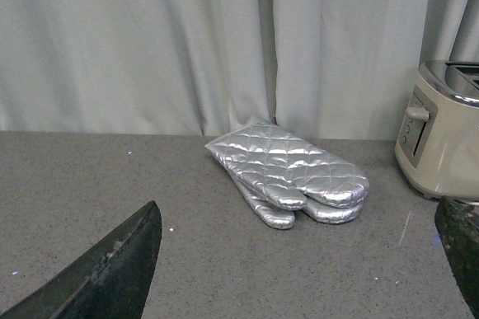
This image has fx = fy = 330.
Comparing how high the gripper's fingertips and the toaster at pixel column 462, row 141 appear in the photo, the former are lower.
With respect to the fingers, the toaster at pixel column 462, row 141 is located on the right.
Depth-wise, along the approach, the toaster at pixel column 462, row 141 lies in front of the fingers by 32.2 centimetres.
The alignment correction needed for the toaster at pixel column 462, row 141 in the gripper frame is 26.9 centimetres right and 15.4 centimetres down.
